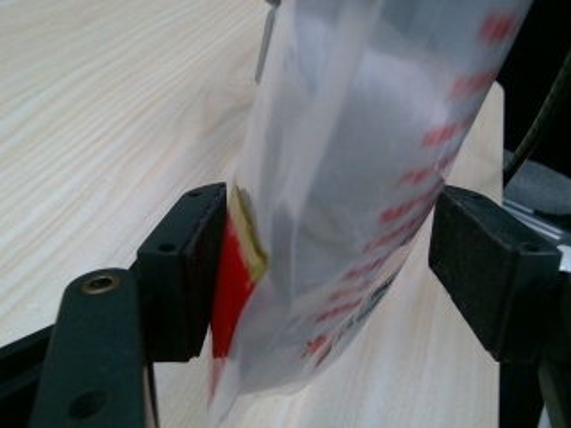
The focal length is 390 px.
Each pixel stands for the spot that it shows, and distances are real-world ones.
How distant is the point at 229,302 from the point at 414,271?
0.633 ft

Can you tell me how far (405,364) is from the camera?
21.1cm

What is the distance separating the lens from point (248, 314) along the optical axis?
89mm

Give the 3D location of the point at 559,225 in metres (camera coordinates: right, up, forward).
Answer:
(0.913, -0.039, 1.233)

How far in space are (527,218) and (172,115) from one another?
50.13 inches

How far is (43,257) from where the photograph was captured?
0.710ft

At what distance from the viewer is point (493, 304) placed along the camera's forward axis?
3.15 inches

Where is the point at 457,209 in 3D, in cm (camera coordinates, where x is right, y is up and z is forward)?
(4.4, 0.1, 9.6)

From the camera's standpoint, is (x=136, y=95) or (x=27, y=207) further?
(x=136, y=95)

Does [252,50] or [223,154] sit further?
[252,50]

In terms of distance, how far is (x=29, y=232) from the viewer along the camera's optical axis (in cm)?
22.5

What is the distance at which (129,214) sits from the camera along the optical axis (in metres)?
0.244

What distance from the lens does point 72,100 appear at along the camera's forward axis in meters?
0.301

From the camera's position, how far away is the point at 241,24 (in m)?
0.430

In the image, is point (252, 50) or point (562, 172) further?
point (562, 172)

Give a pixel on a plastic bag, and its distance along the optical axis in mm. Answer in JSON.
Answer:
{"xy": [348, 179], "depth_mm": 84}

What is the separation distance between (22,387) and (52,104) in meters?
0.285

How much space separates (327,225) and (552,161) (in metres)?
1.328
